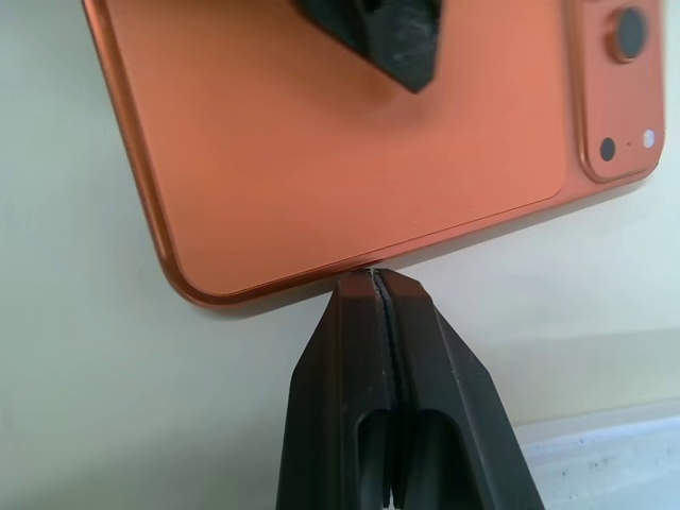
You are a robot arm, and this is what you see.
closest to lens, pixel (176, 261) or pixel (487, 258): pixel (176, 261)
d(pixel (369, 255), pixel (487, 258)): 42 mm
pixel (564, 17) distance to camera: 113 mm
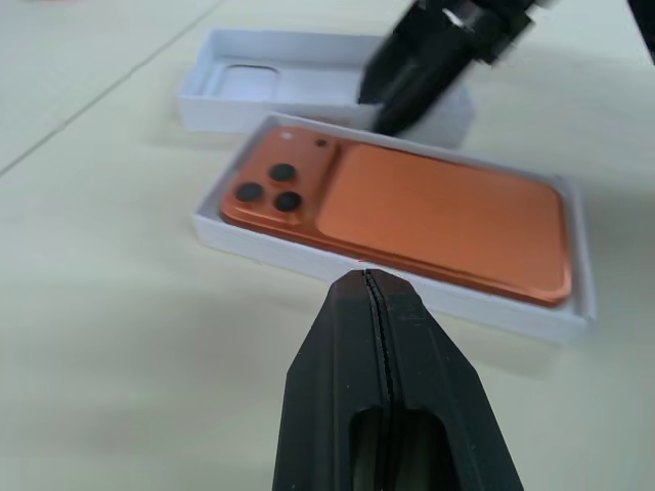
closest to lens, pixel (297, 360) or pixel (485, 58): pixel (297, 360)
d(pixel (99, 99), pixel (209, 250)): 169 mm
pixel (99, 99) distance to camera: 286 mm
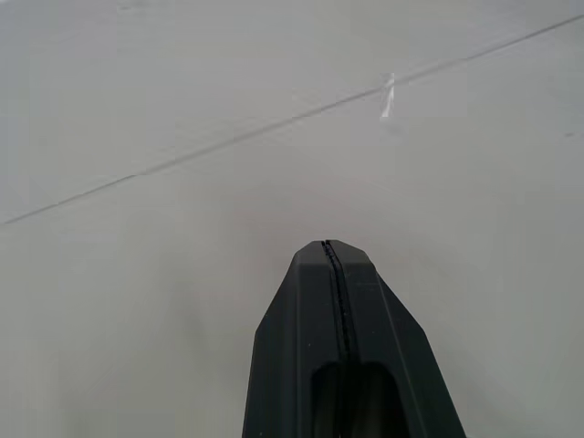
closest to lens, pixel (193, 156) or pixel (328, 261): pixel (328, 261)
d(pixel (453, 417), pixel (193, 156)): 192 mm
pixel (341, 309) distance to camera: 66 mm
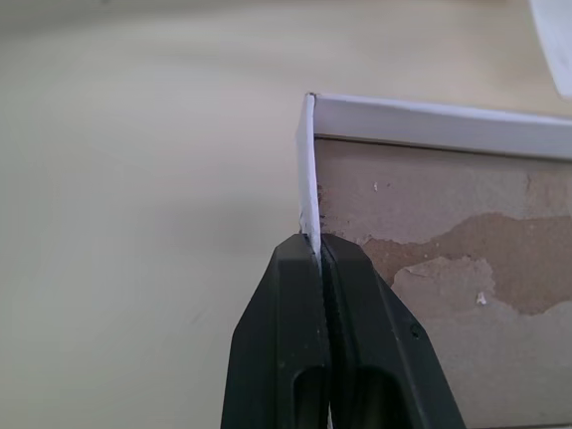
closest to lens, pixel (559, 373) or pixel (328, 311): pixel (328, 311)
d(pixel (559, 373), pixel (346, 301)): 90 mm
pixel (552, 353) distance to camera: 115 mm
